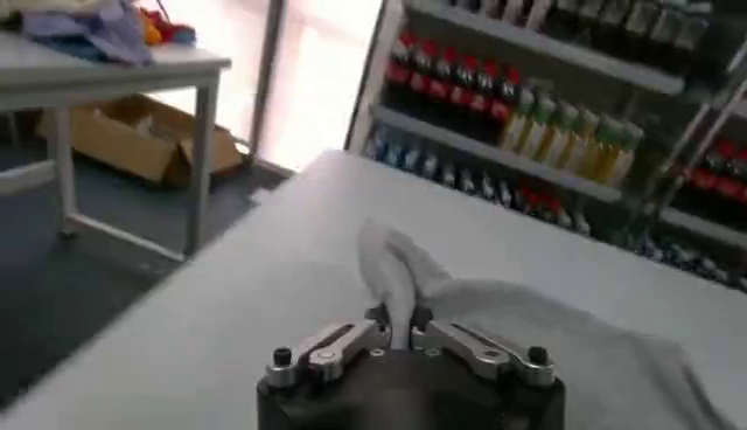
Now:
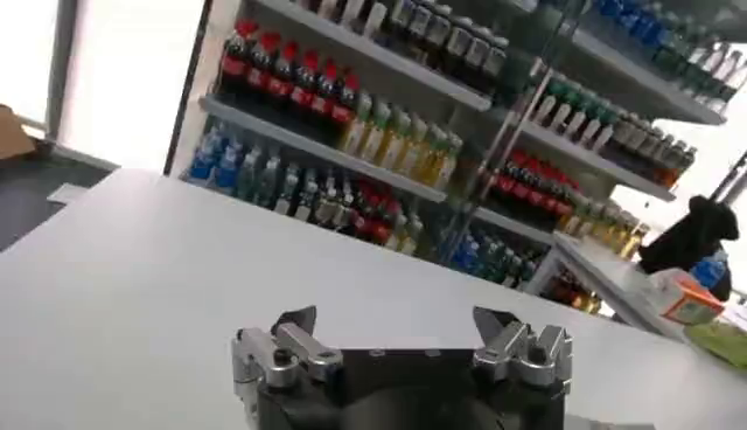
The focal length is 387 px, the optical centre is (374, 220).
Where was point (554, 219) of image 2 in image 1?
out of view
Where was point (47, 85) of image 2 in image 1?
[252, 110]
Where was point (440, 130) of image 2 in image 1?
[614, 121]
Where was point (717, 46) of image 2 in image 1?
out of view
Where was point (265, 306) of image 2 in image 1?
[453, 260]
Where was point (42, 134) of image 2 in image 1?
[247, 150]
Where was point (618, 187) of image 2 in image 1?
out of view
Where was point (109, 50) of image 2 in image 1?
[295, 77]
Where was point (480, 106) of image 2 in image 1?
[668, 90]
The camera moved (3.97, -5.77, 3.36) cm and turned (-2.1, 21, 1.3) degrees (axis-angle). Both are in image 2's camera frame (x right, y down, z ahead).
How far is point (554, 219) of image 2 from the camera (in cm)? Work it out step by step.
Match in image 1: out of view, so can't triangulate
Depth by eye ≈ 160.3 cm
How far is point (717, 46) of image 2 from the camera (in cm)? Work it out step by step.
Match in image 1: out of view, so can't triangulate
Depth by eye ≈ 156.1 cm
